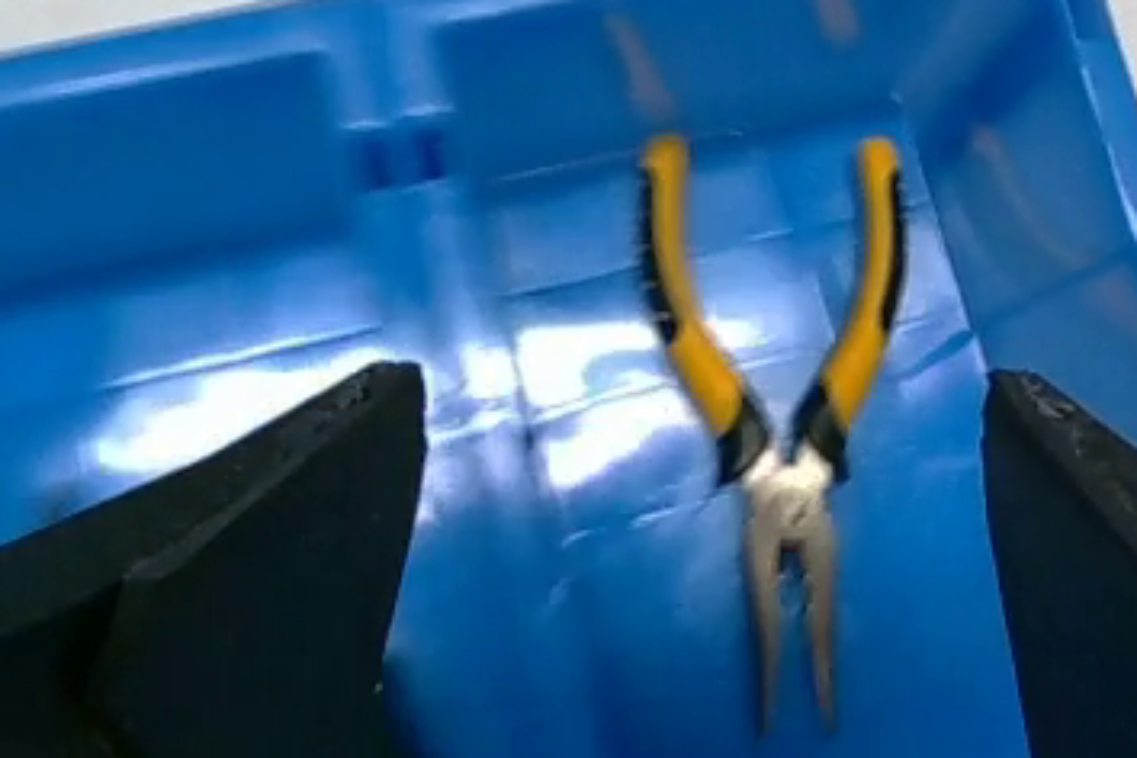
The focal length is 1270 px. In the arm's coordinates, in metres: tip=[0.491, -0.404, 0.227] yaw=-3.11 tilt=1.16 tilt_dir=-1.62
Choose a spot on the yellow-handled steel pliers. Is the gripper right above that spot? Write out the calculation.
Yellow-handled steel pliers: pixel (785, 486)
Where the gripper would land: (592, 512)
Error right in the picture: about 0.049 m
Error up in the picture: about 0.006 m
Picture right, in the arm's axes = (cos(yaw), sin(yaw)) = (cos(-3.11), sin(-3.11)) = (-1.000, -0.032)
Picture up, in the arm's axes = (-sin(yaw), cos(yaw)) = (0.032, -1.000)
Move = error right * picture right + error up * picture up = 0.049 * (-1.000, -0.032) + 0.006 * (0.032, -1.000) = (-0.049, -0.008) m
Target = tip + move = (0.491, -0.404) + (-0.049, -0.008) = (0.442, -0.412) m
Length of the move = sqrt((-0.049)^2 + (-0.008)^2) = 0.050 m
Lined up (within 0.02 m)? 0.050 >= 0.02, so no
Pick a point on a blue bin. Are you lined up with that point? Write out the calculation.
Blue bin: pixel (36, 274)
Where the gripper would land: (592, 512)
Error right in the picture: about -0.146 m
Error up in the picture: about 0.056 m
Picture right, in the arm's axes = (cos(yaw), sin(yaw)) = (cos(-3.11), sin(-3.11)) = (-1.000, -0.032)
Picture up, in the arm's axes = (-sin(yaw), cos(yaw)) = (0.032, -1.000)
Move = error right * picture right + error up * picture up = -0.146 * (-1.000, -0.032) + 0.056 * (0.032, -1.000) = (0.148, -0.051) m
Target = tip + move = (0.491, -0.404) + (0.148, -0.051) = (0.639, -0.455) m
Length of the move = sqrt(0.148^2 + (-0.051)^2) = 0.157 m
Lined up (within 0.02 m)? 0.157 >= 0.02, so no
